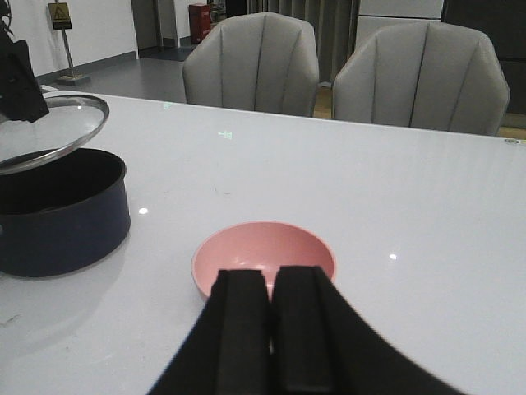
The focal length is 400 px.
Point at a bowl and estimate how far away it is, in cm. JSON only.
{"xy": [265, 246], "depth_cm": 44.1}
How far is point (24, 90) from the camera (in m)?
0.39
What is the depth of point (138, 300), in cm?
41.5
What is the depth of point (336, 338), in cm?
8.5
